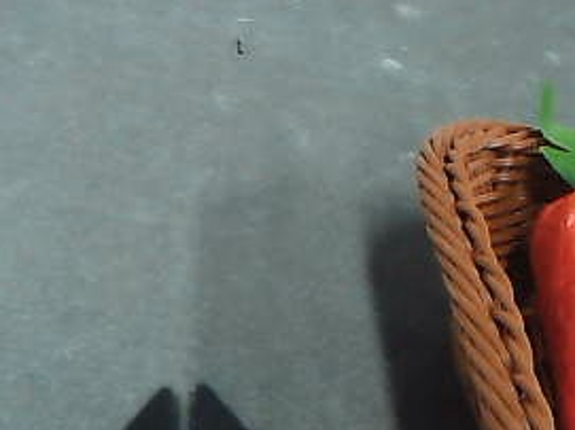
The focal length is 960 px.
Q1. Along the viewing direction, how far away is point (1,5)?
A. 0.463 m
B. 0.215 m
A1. A

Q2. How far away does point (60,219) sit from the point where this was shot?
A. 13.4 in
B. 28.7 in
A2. A

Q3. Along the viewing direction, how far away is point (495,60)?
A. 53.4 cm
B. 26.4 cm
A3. A

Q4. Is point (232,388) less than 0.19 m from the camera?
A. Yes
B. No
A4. B

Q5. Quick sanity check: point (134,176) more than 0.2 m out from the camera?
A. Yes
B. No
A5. A

